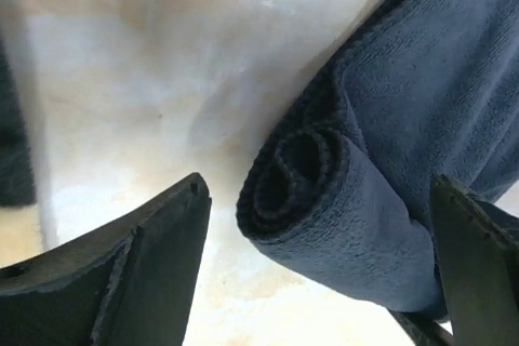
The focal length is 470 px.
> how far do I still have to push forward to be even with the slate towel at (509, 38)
8.4 cm
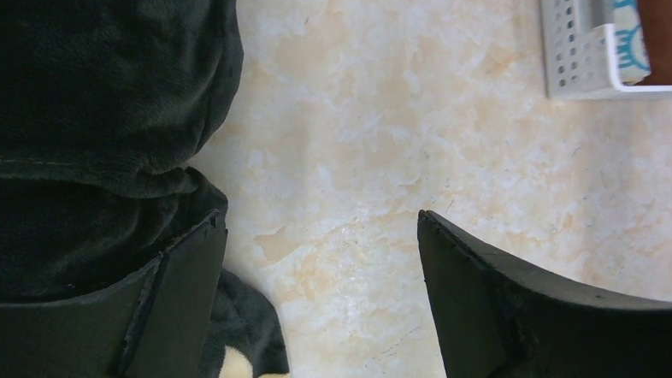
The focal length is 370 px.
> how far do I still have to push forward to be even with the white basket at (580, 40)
26.9 cm
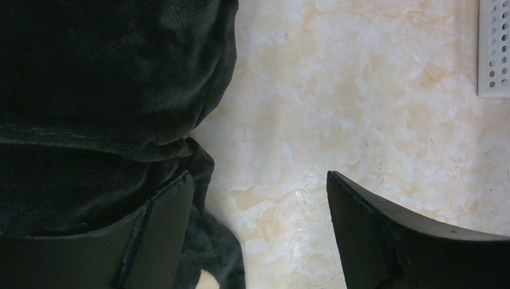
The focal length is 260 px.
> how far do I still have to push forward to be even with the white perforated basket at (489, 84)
21.8 cm
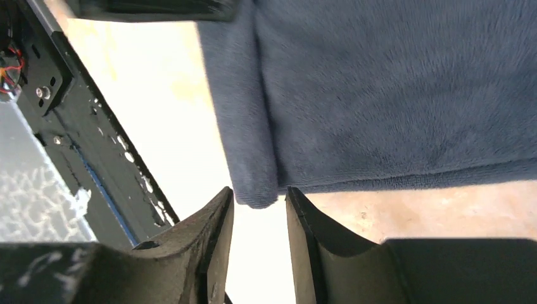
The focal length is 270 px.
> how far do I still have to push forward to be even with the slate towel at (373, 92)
4.7 cm
